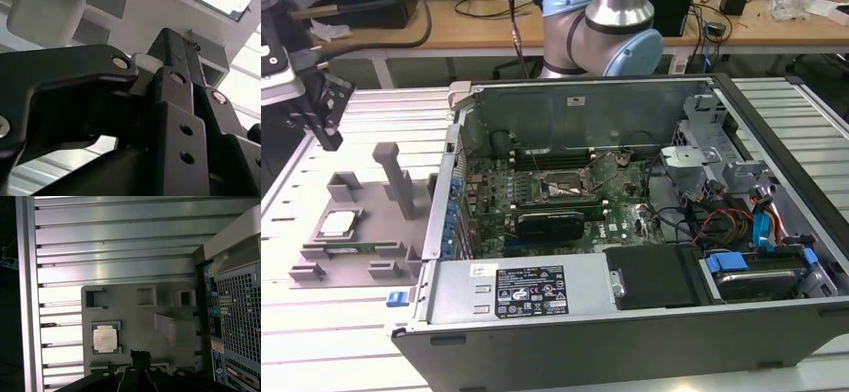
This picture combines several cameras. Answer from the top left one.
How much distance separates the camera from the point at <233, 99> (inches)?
roughly 14.3 inches
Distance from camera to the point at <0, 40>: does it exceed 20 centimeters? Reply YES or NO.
YES
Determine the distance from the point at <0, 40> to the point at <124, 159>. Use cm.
roughly 28.9 centimeters
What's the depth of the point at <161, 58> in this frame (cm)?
roughly 14.9 centimeters
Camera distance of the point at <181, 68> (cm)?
roughly 14.0 centimeters
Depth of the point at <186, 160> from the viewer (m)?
roughly 0.089 meters
